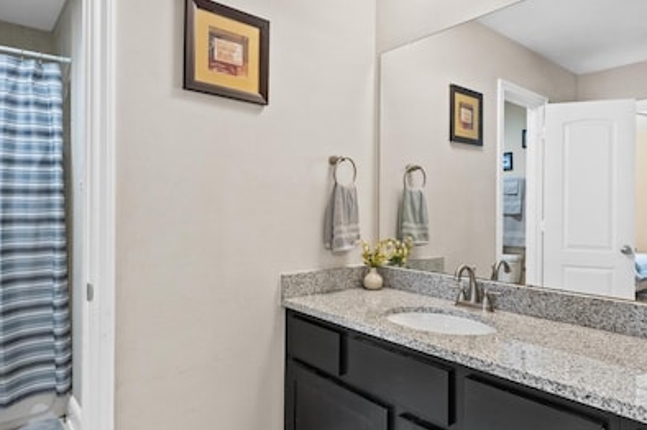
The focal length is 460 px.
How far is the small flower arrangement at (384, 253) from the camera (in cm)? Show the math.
Endpoints: (361, 252), (413, 248)
True size ≈ 25.0 cm
Size in the image = sqrt((413 - 361)^2 + (252 - 248)^2) = 52 px
Depth = focal length * true size / size in the image = 460 * 25.0 / 52 = 221.2 cm
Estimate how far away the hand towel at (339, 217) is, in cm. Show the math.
Endpoints: (339, 182), (338, 253)
True size ≈ 32.2 cm
Size in the image = sqrt((339 - 338)^2 + (253 - 182)^2) = 71 px
Depth = focal length * true size / size in the image = 460 * 32.2 / 71 = 208.6 cm
